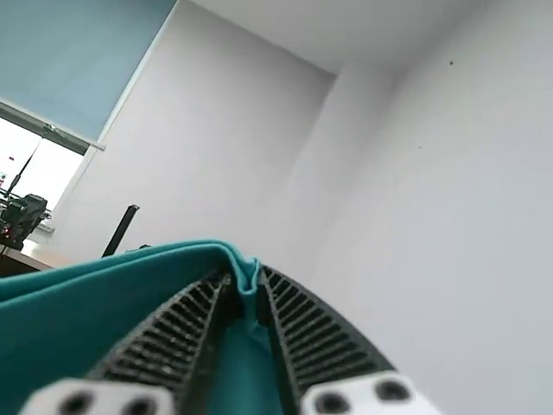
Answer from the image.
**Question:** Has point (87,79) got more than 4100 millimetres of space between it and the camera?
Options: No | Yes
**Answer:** No

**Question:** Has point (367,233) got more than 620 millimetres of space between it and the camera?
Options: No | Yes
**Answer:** Yes

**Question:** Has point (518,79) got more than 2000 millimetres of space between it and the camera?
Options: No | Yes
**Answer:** No

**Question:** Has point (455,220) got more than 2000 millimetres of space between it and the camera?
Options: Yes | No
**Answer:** No

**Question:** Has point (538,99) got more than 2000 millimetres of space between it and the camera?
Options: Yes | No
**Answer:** No

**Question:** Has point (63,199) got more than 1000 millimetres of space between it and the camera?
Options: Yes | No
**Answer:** Yes

